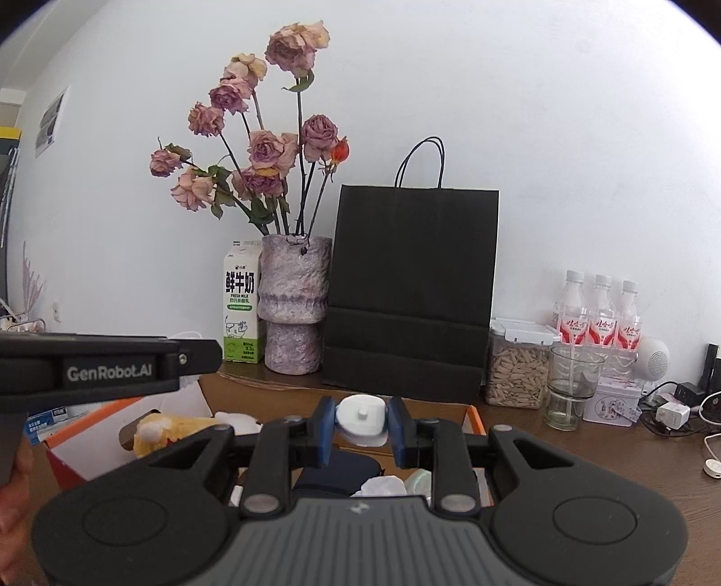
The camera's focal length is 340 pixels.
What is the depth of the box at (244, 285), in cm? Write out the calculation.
Physical span ≈ 23.0 cm
Endpoints: (244, 241), (244, 361)
Span in pixels = 361 − 241 = 120 px
Depth = focal length × physical span / span in pixels = 340 × 23.0 / 120 = 65.2 cm
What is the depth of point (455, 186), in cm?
54.7
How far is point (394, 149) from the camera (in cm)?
56.5
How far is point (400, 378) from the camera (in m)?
0.516
